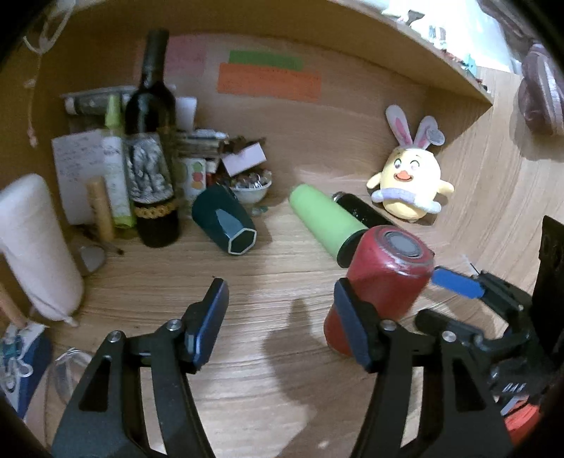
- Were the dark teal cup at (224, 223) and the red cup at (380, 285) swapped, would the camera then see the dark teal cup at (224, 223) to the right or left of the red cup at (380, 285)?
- right
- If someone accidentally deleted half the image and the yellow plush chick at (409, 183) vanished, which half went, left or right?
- right
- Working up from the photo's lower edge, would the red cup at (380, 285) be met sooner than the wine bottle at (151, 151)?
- yes
